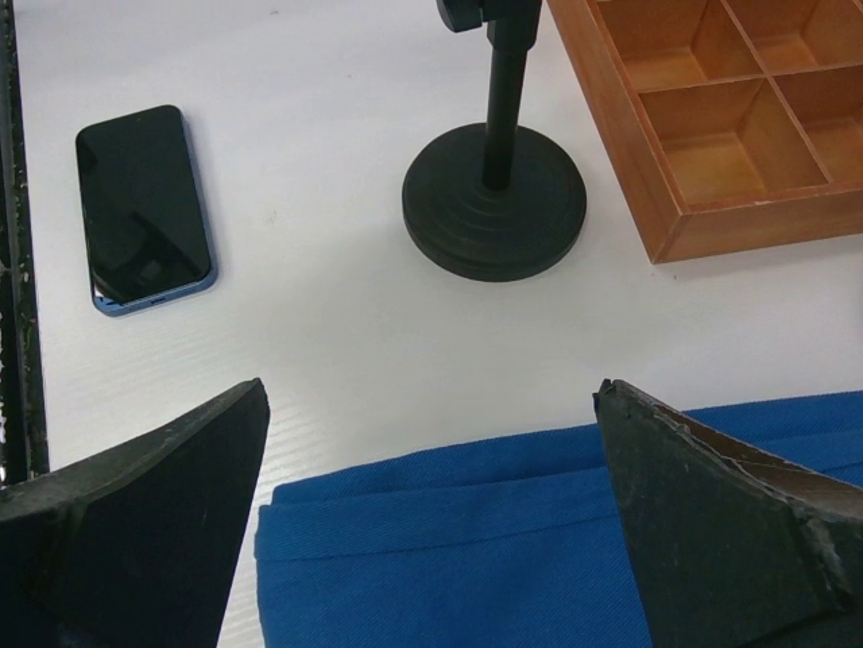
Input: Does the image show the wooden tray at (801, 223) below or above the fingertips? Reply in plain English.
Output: The wooden tray at (801, 223) appears above the fingertips in the image.
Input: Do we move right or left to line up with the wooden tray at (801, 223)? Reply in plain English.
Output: My answer: right.
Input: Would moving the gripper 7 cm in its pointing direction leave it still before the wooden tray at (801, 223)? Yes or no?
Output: yes
